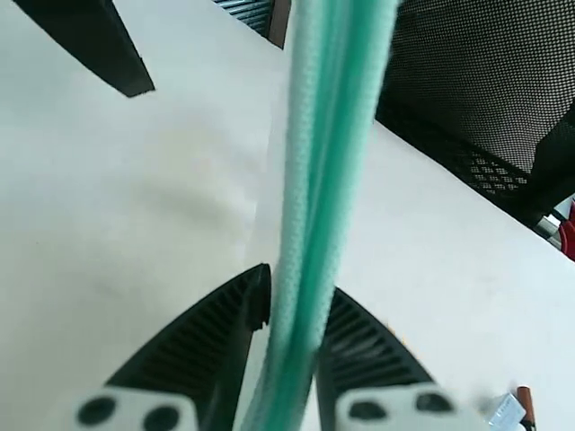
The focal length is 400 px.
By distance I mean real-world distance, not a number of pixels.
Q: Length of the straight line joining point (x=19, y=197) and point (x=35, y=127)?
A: 5.6cm.
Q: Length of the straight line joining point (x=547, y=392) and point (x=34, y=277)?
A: 35.7cm.
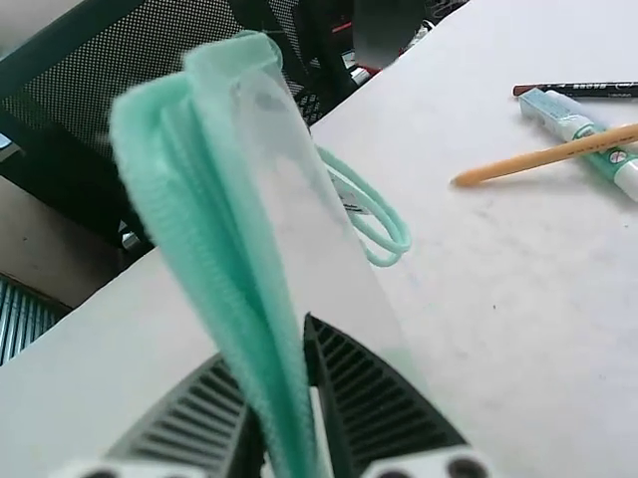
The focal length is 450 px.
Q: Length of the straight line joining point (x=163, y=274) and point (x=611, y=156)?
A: 37.0cm.
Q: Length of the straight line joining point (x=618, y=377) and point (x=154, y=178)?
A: 21.1cm.
